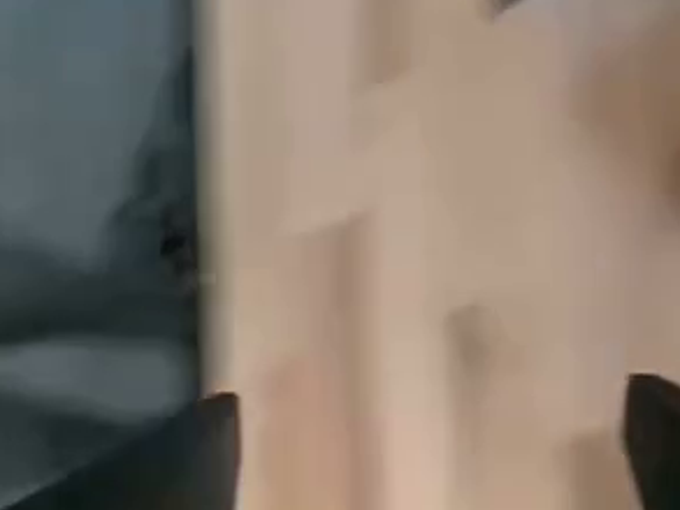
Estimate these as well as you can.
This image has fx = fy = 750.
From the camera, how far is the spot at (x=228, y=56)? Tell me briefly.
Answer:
Maybe 46.5 cm.
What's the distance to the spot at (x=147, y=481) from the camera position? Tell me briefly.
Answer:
7.3 cm.
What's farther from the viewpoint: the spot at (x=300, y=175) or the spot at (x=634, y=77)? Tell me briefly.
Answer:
The spot at (x=300, y=175) is further away.
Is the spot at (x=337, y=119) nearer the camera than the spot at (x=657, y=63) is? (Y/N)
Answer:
N
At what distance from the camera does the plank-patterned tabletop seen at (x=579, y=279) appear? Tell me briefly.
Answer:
Looks like 32.7 cm.
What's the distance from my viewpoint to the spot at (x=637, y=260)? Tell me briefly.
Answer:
Close to 31.7 cm.
